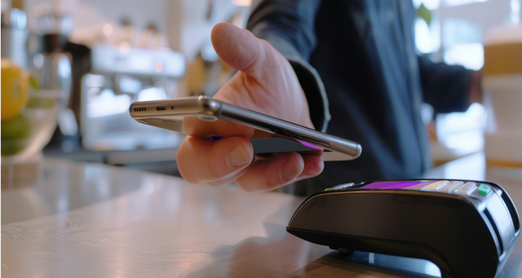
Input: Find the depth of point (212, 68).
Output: 222.6 centimeters
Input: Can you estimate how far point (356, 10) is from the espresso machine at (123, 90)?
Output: 98.7 centimeters
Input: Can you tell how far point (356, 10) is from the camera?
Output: 74.4 centimeters
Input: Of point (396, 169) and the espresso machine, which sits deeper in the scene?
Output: the espresso machine
